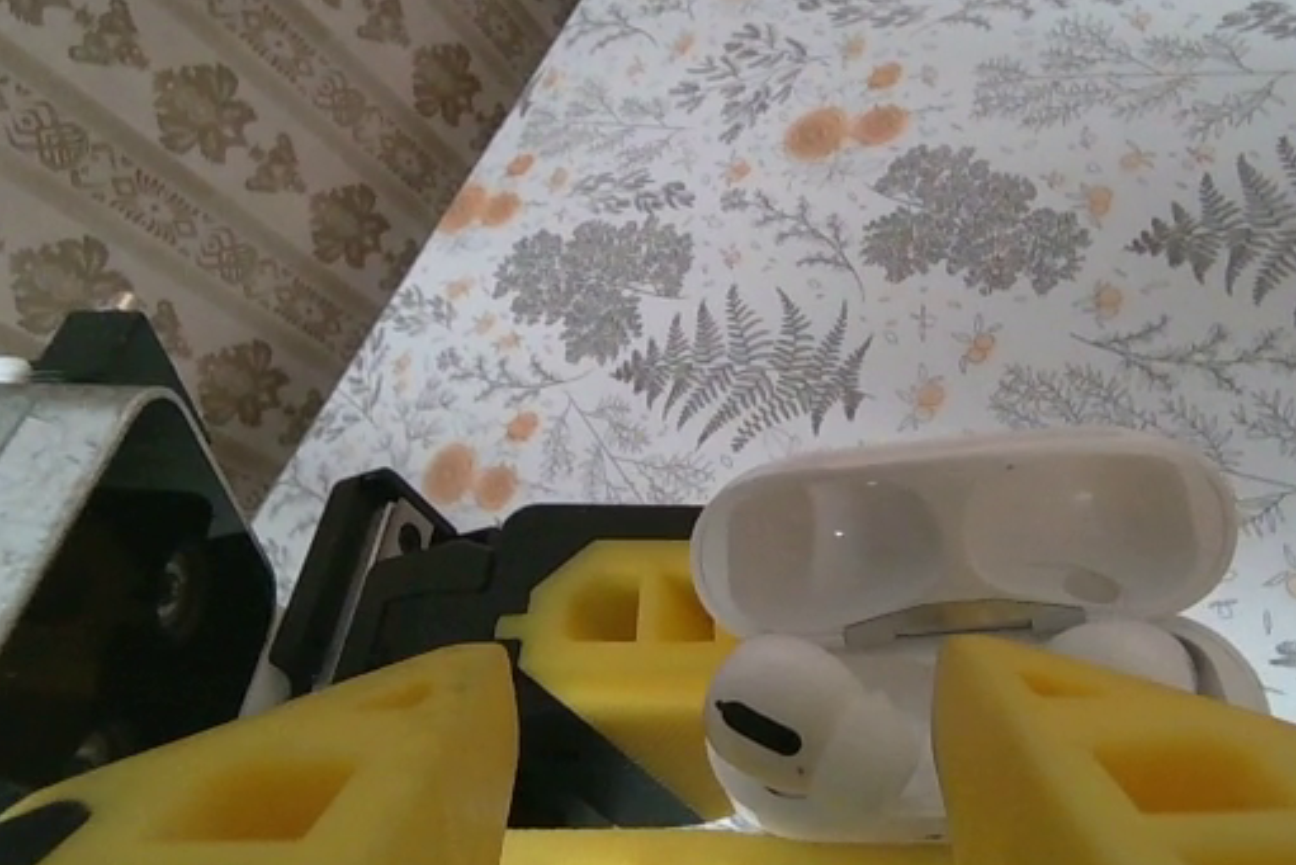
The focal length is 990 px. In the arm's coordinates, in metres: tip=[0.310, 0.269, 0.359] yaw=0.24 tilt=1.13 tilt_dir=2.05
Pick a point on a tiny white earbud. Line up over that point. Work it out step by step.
Tiny white earbud: at (1142, 650)
Going straight down, the gripper lands at: (783, 718)
Offset right in the picture ≈ 0.035 m
Offset up in the picture ≈ 0.005 m
Picture right, in the arm's axes = (cos(yaw), sin(yaw)) = (cos(0.24), sin(0.24)) = (0.971, 0.238)
Picture up, in the arm's axes = (-sin(yaw), cos(yaw)) = (-0.238, 0.971)
Move = offset right × picture right + offset up × picture up = 0.035 × (0.971, 0.238) + 0.005 × (-0.238, 0.971) = (0.033, 0.013) m
Target = tip + move = (0.310, 0.269) + (0.033, 0.013) = (0.343, 0.282) m
Length of the move = √(0.033² + 0.013²) = 0.035 m
Already lined up (within 0.02 m)? 0.035 ≥ 0.02, so no
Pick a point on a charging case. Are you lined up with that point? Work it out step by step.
Charging case: at (1107, 523)
Going straight down, the gripper lands at: (783, 718)
Offset right in the picture ≈ 0.036 m
Offset up in the picture ≈ 0.017 m
Picture right, in the arm's axes = (cos(yaw), sin(yaw)) = (cos(0.24), sin(0.24)) = (0.971, 0.238)
Picture up, in the arm's axes = (-sin(yaw), cos(yaw)) = (-0.238, 0.971)
Move = offset right × picture right + offset up × picture up = 0.036 × (0.971, 0.238) + 0.017 × (-0.238, 0.971) = (0.031, 0.025) m
Target = tip + move = (0.310, 0.269) + (0.031, 0.025) = (0.341, 0.294) m
Length of the move = √(0.031² + 0.025²) = 0.040 m
Lined up (within 0.02 m)? 0.040 ≥ 0.02, so no
